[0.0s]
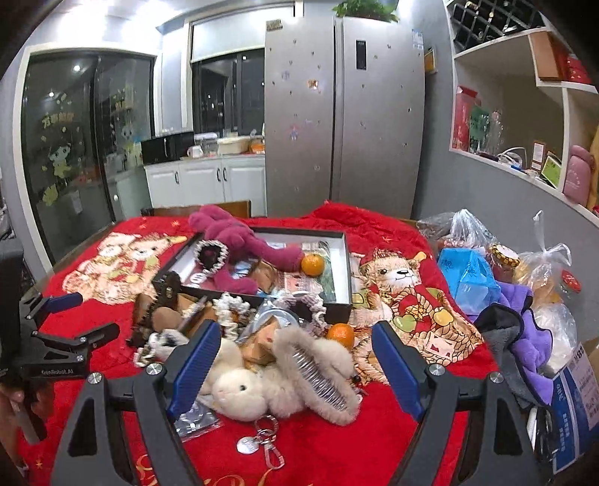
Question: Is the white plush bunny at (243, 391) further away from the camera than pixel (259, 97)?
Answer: No

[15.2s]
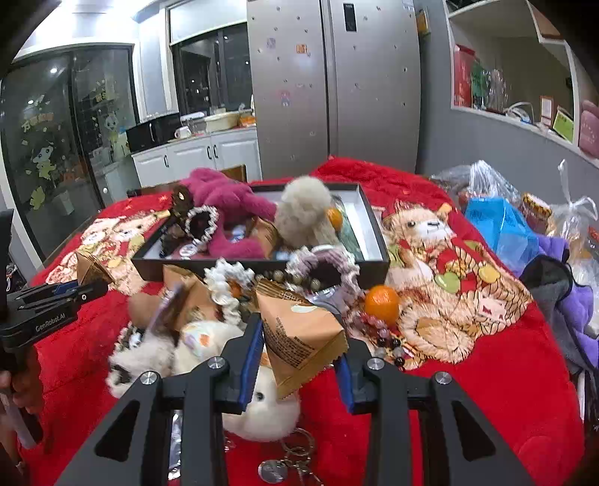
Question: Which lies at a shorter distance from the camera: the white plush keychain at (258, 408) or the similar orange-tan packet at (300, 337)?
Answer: The similar orange-tan packet

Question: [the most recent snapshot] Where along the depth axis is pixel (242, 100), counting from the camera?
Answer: Approx. 168.1 centimeters

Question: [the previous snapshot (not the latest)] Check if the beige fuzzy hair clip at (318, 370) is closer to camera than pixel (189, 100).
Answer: Yes

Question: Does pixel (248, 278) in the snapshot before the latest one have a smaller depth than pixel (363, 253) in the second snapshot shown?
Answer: No

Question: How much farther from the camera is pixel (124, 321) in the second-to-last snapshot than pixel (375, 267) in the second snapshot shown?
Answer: 7.2 centimeters

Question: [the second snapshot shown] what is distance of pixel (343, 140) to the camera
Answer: Approx. 109.5 centimeters

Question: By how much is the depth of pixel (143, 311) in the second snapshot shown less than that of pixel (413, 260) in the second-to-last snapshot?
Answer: 25.6 centimeters

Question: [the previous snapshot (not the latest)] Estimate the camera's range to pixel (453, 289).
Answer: Approx. 32.2 centimeters

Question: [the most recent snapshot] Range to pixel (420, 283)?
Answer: Approx. 23.3 centimeters

